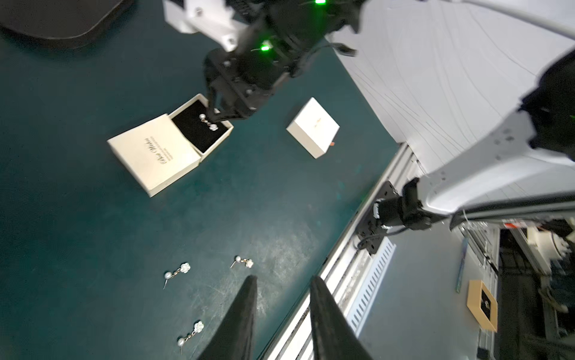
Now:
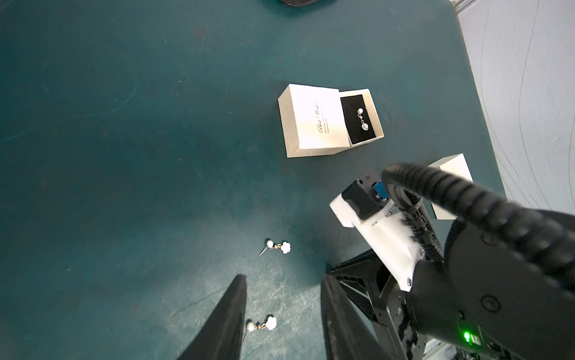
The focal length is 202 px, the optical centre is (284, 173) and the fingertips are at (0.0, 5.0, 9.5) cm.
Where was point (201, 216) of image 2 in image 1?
[86, 300]
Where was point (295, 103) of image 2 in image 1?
[122, 154]
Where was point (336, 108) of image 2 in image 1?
[171, 131]
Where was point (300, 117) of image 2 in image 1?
[135, 163]
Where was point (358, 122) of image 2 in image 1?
[204, 126]
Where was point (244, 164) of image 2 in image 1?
[108, 230]
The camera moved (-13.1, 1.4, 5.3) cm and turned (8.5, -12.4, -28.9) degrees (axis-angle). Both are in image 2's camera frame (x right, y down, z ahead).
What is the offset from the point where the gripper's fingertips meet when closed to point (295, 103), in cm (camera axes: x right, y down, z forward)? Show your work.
Same point in image 1: (122, 154)
Lens distortion: small
With the camera's turn undone = (122, 154) rotated by (-8.5, 12.4, 28.9) degrees = (203, 128)
Shift in x = 203 - 295 = -92 px
Pixels from centre = 203 - 284 = -81 px
Depth = (focal length * move right - pixels from centre * move ahead) / shift = (202 * (-13.1) - (-81) * 5.3) / (-92) = (-2646.2 - (-429.3)) / (-92) = -2216.9 / (-92) = 24.1 cm
Right of the camera: about 1.2 cm
Down from the camera: about -7.9 cm
From the fingertips = (right, down, depth) - fingertips = (1.2, -7.9, 24.1) - (0.0, 5.0, 9.5) = (1.2, -12.9, 14.6) cm
Between the fingers? no
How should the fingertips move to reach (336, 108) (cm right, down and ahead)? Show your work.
Same point in image 1: (171, 131)
Lens distortion: small
With the camera's turn undone = (171, 131) rotated by (-8.5, 12.4, 28.9) degrees = (247, 129)
Shift in x = 247 - 336 = -89 px
Pixels from centre = 247 - 284 = -37 px
Depth = (focal length * move right - pixels from centre * move ahead) / shift = (202 * (-13.1) - (-37) * 5.3) / (-89) = (-2646.2 - (-196.1)) / (-89) = -2450.1 / (-89) = 27.5 cm
Right of the camera: about 7.0 cm
Down from the camera: about -8.4 cm
From the fingertips = (right, down, depth) - fingertips = (7.0, -8.4, 27.5) - (0.0, 5.0, 9.5) = (7.0, -13.4, 18.0) cm
Between the fingers? no
